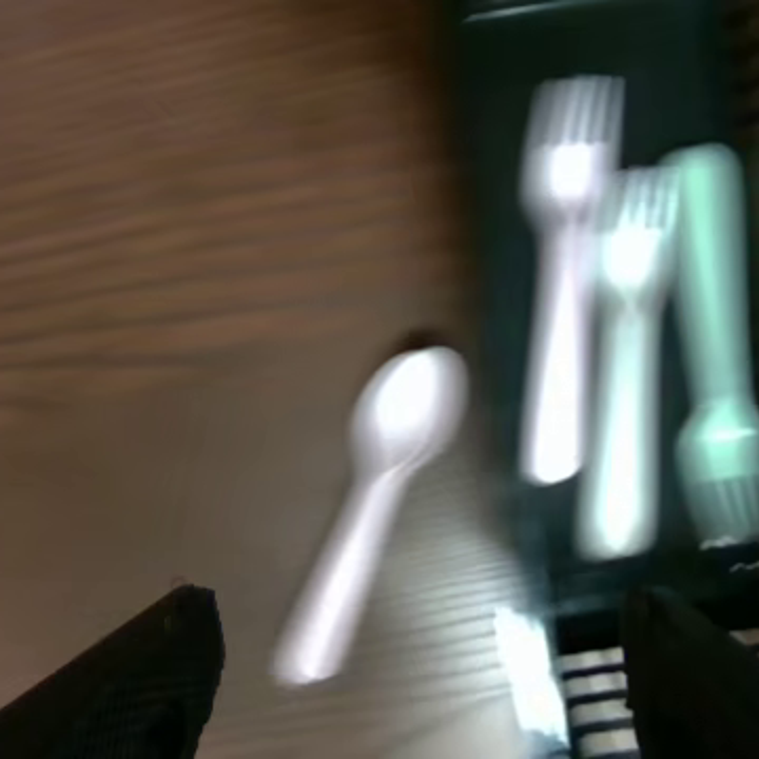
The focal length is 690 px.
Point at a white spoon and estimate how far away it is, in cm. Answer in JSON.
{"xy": [412, 403], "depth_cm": 28.7}
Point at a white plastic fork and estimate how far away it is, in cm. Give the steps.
Location: (570, 157)
Edge pixels: (533, 481), (579, 79)
Size in pixels = sqrt((579 - 533)**2 + (481 - 79)**2) = 405 px
Physical size ~ 16.5 cm
Distance from the camera = focal length * physical size / size in pixels = 690 * 16.5 / 405 = 28.1 cm
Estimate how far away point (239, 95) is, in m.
0.28
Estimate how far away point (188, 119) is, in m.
0.28
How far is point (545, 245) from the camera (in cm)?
27.7
